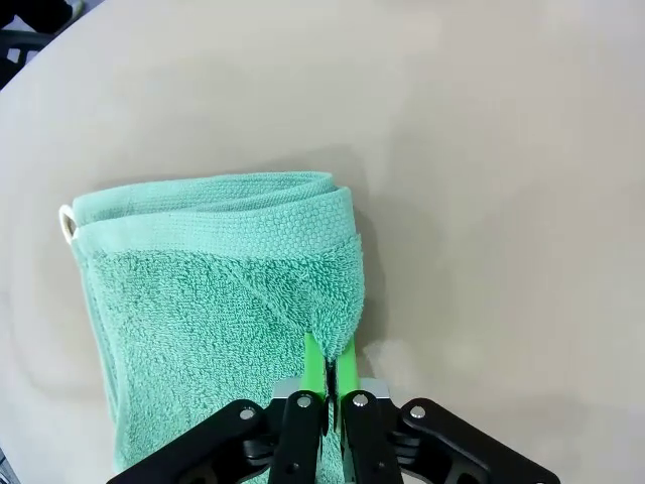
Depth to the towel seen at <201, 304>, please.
~6.1 in

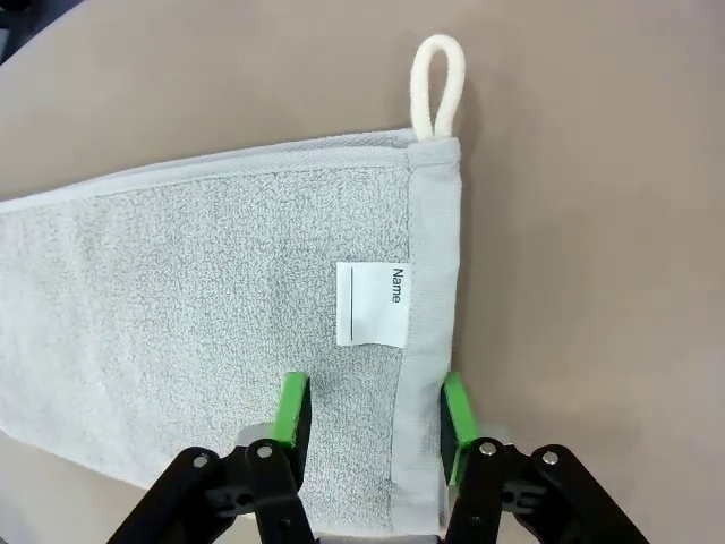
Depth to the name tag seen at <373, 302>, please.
~5.8 in

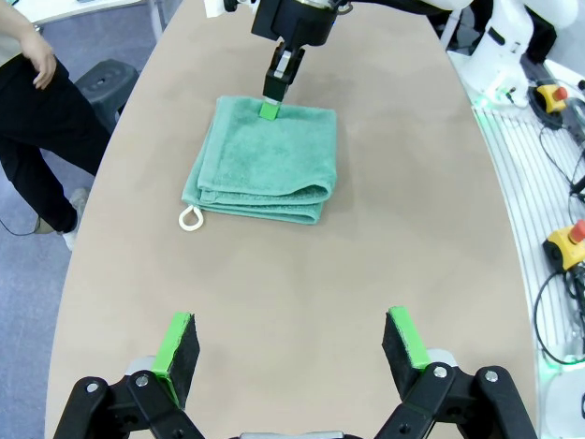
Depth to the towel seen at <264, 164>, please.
~16.6 in

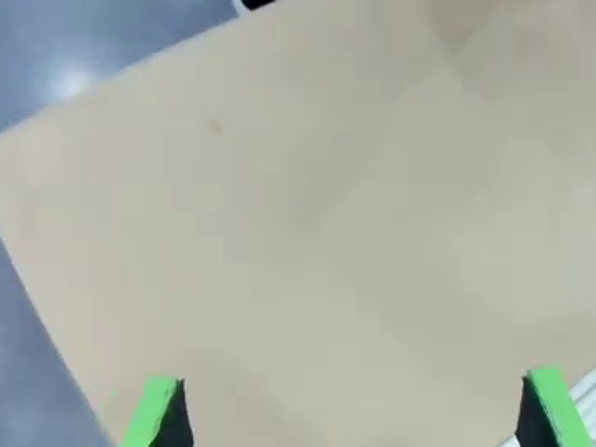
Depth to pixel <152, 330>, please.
~23.7 in

